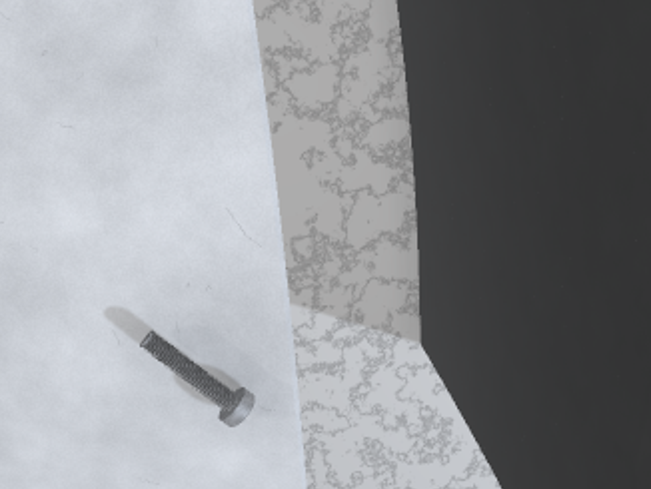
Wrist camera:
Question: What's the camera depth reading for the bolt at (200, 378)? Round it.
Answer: ~22 cm

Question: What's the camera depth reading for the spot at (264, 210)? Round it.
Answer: ~21 cm

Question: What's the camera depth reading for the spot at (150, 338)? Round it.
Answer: ~21 cm

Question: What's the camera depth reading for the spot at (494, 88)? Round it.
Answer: ~65 cm

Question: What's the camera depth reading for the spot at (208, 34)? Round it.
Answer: ~19 cm

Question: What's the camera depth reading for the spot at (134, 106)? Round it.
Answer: ~20 cm

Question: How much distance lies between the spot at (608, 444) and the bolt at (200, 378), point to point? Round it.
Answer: ~40 cm

